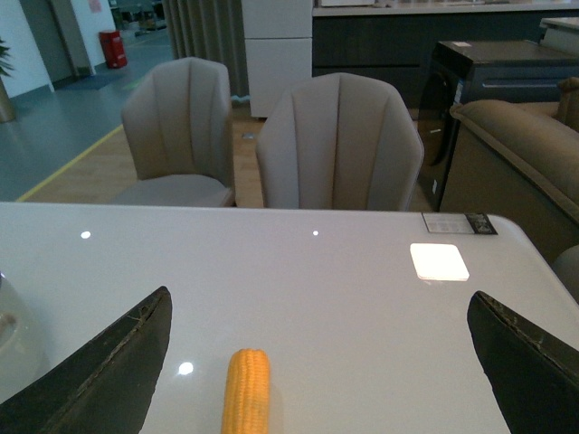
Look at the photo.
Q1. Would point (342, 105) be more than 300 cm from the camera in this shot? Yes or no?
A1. No.

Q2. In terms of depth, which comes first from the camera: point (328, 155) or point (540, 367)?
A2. point (540, 367)

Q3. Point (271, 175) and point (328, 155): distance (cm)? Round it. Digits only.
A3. 18

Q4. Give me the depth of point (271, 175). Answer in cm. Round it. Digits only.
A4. 106

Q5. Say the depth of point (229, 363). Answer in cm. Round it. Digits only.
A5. 48

